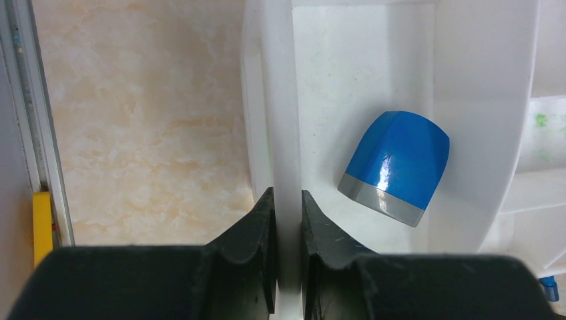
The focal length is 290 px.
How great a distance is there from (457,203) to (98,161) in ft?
1.16

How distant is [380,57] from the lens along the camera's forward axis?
0.15 metres

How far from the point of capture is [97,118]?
0.32m

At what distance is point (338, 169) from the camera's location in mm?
155

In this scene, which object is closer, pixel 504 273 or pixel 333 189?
pixel 504 273

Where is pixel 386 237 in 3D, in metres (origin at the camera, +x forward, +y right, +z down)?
(0.173, 0.060, 0.047)

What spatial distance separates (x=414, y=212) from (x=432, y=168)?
0.078 feet

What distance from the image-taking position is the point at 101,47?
30.7cm

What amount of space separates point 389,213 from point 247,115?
0.767ft

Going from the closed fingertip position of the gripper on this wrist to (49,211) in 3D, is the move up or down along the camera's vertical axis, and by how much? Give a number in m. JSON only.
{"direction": "down", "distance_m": 0.041}

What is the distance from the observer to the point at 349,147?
0.15m

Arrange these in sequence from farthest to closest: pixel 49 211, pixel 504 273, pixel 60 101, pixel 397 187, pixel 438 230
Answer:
pixel 49 211 > pixel 60 101 > pixel 438 230 > pixel 397 187 > pixel 504 273

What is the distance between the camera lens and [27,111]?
34.8 centimetres

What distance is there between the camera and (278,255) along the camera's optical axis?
0.10m

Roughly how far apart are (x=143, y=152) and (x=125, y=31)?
0.13 meters

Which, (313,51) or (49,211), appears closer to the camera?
(313,51)

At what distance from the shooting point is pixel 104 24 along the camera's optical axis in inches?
11.94

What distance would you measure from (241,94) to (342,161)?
0.22 m

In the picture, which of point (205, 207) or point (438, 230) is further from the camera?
point (205, 207)

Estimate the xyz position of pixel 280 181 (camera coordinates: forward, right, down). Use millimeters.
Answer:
(100, -2, 7)

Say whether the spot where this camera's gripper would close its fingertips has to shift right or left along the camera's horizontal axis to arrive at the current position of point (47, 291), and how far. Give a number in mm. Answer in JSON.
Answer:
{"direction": "left", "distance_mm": 26}

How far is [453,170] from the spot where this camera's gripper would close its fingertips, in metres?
0.09

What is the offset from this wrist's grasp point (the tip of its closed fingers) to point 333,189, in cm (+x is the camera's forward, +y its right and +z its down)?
(0.8, 2.5, -0.4)

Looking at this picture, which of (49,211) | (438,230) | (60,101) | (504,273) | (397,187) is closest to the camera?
(504,273)

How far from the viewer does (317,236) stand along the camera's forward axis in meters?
0.09

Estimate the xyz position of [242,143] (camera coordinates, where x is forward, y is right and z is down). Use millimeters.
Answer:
(351, -55, -21)

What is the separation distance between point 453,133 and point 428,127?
19 mm
